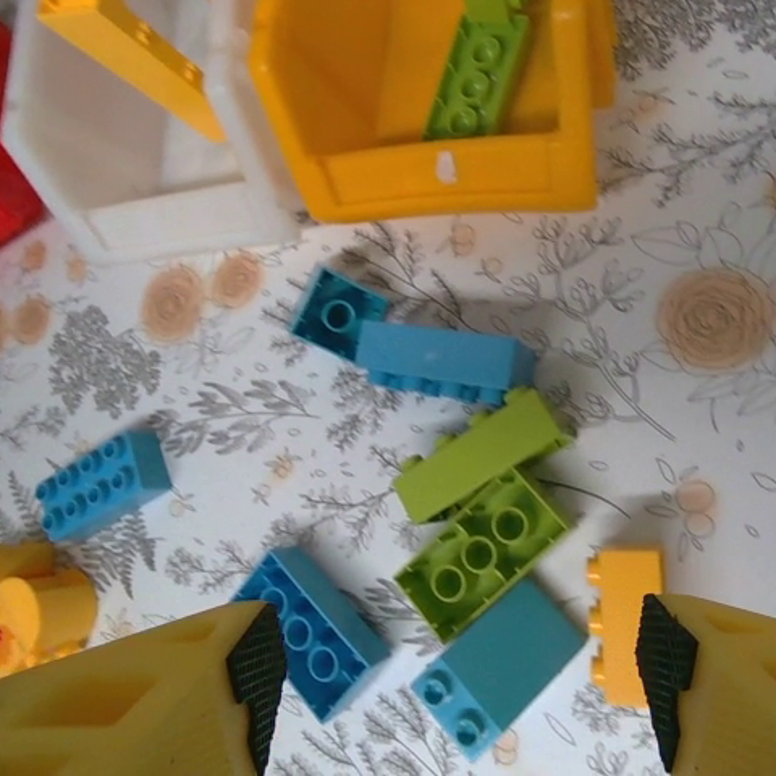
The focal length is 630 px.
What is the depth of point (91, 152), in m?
0.301
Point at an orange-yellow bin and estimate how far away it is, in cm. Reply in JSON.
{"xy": [417, 180], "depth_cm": 24.1}
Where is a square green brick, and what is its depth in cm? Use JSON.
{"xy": [480, 558], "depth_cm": 23.4}
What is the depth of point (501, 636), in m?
0.219
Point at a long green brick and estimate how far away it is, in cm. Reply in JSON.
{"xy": [479, 73], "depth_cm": 26.4}
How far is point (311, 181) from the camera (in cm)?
25.2
